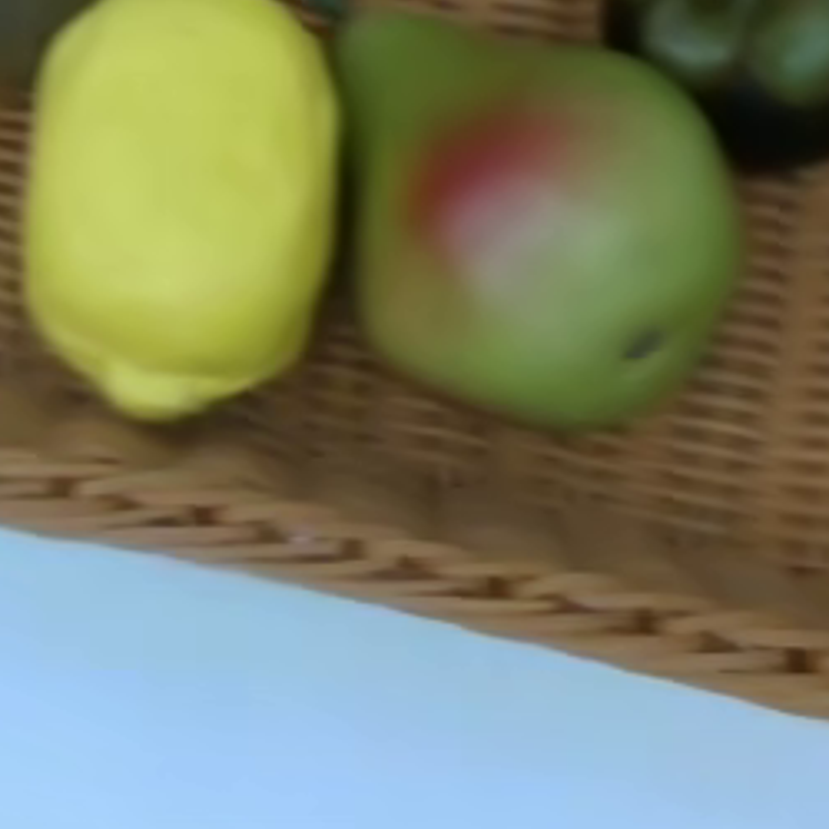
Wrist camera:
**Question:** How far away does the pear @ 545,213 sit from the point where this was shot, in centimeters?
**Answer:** about 37.2 cm

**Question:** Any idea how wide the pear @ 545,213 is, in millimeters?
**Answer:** about 73 mm

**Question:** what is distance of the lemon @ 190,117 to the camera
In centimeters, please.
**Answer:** about 37.6 cm

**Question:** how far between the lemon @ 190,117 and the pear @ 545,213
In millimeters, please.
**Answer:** about 68 mm

